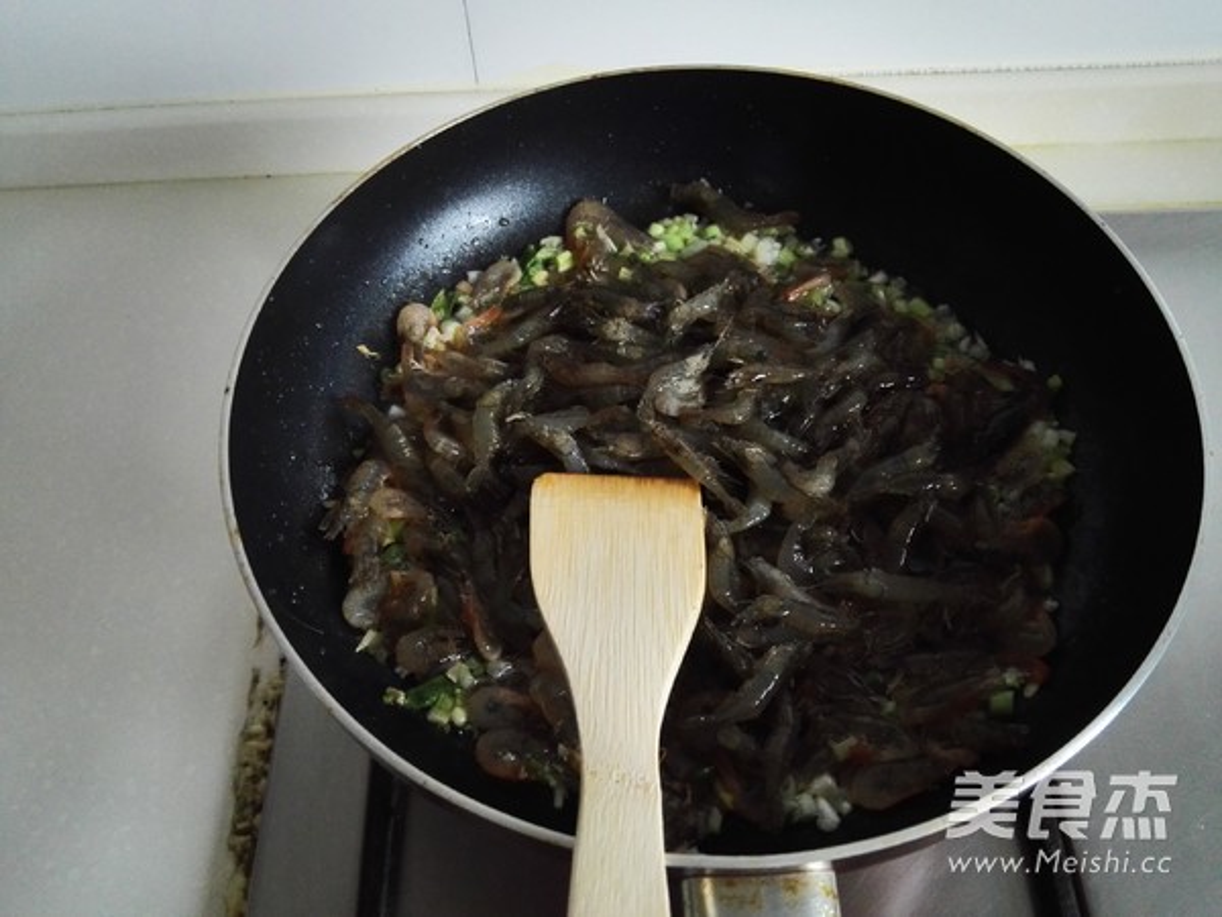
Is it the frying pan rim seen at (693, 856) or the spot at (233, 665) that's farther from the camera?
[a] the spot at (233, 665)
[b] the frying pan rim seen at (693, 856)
a
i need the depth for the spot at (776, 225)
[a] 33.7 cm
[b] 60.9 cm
b
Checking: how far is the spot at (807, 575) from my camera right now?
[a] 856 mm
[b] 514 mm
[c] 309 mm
b
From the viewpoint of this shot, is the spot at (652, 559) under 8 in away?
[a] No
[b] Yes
a
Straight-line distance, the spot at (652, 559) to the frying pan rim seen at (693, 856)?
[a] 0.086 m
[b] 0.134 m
a
